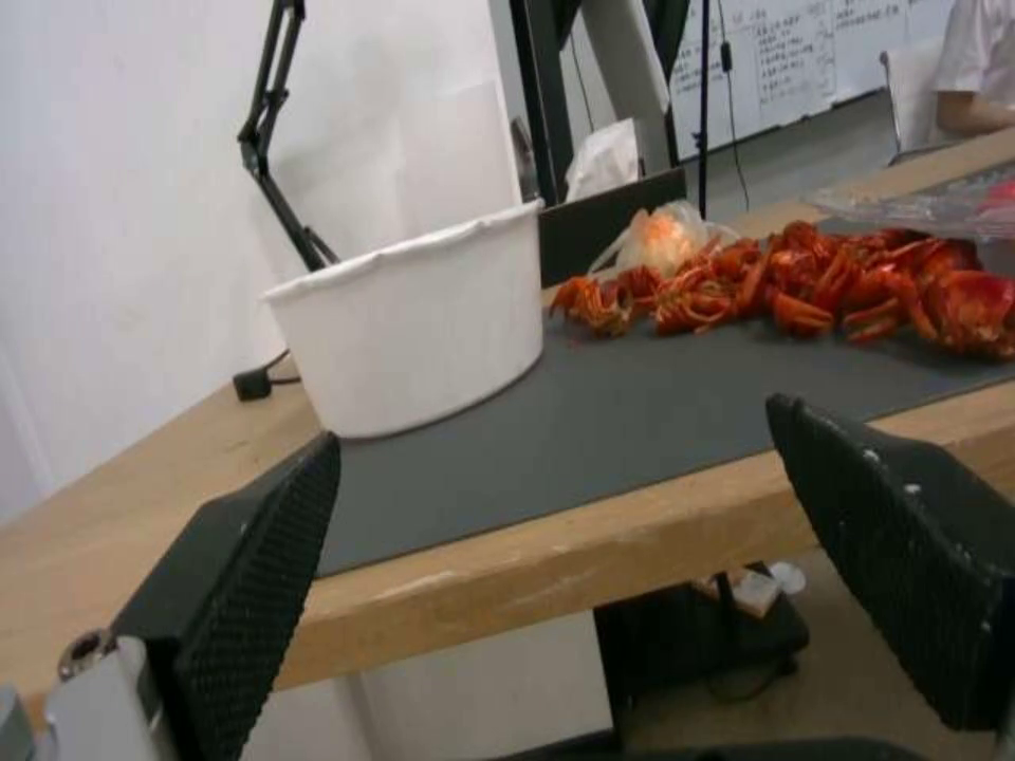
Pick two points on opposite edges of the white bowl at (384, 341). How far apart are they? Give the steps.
Actual size: about 18.2 cm
Opposite edges: (299, 370), (540, 290)
Apparent size = sqrt((540 - 299)^2 + (370 - 290)^2) = 254 px
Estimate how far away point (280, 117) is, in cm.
78.6
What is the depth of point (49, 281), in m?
0.836
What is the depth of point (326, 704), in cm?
96.2
